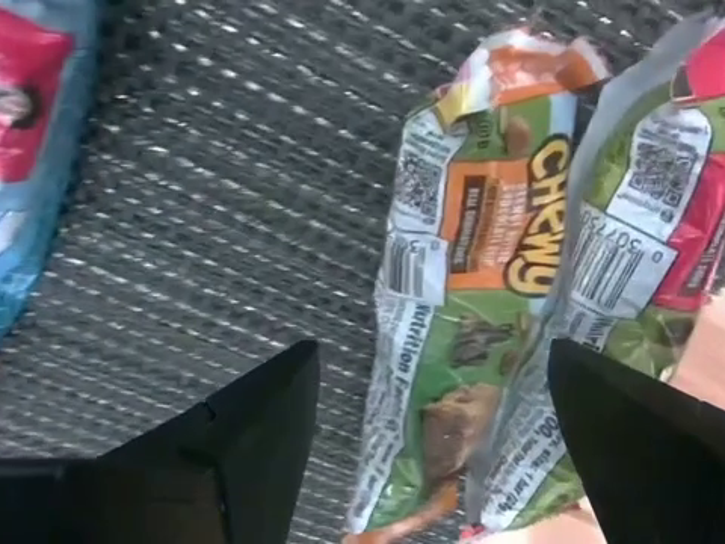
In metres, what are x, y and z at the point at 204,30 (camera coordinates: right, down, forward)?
(-0.031, -0.047, 0.098)

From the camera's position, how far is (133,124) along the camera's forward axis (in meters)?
0.107

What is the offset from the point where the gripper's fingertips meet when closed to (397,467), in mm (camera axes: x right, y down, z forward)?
(-8, 28, 8)

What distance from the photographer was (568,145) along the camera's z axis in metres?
0.093

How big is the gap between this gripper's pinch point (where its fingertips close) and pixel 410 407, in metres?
0.013

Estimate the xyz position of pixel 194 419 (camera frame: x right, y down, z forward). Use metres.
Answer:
(-0.023, 0.021, 0.069)

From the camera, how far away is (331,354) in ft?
0.440

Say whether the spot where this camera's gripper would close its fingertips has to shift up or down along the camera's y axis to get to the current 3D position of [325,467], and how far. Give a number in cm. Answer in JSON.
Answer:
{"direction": "down", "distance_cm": 4.3}

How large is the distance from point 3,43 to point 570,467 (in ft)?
0.428

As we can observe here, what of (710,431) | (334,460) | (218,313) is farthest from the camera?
(334,460)

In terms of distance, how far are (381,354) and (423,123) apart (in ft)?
0.167

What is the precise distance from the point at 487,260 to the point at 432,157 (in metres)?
0.023

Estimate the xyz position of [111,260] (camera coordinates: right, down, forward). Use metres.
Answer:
(-0.062, -0.003, 0.123)

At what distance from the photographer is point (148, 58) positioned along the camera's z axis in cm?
10.1

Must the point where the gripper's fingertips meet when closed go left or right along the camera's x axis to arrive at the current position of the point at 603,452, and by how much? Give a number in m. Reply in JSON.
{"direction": "right", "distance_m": 0.025}

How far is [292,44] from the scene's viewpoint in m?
0.098

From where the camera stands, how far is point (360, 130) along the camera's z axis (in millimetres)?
105

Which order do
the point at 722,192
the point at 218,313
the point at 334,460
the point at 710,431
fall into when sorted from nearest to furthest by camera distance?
1. the point at 710,431
2. the point at 722,192
3. the point at 218,313
4. the point at 334,460

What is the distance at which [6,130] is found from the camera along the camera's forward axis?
8.3 centimetres

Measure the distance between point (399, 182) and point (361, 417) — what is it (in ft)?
0.252

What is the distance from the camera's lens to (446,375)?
0.352ft

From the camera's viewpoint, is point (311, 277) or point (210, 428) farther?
point (311, 277)

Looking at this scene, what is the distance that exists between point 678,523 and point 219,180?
4.13 inches

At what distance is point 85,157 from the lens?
0.111m

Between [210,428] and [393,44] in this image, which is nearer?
[210,428]

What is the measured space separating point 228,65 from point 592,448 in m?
0.101

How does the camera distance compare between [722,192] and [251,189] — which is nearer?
[722,192]
